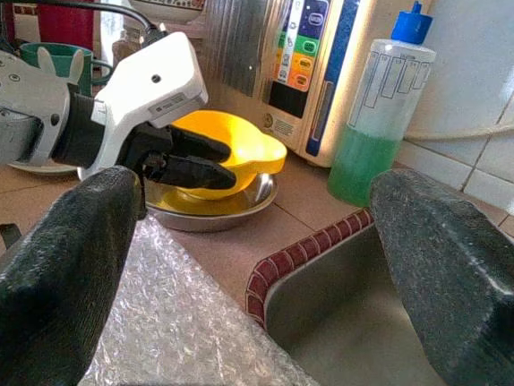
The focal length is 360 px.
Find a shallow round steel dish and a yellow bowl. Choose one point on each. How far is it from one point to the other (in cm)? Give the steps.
Shallow round steel dish: at (178, 202), depth ≈ 33.7 cm
Yellow bowl: at (258, 153), depth ≈ 33.5 cm
Difference across the image ≈ 8.7 cm
Depth difference = 33.7 − 33.5 = 0.2 cm
Total distance = √(difference across the image² + depth difference²) = √(8.7² + 0.2²) = 8.7 cm
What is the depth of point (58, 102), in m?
0.209
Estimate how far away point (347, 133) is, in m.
0.381
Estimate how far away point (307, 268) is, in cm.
31.6
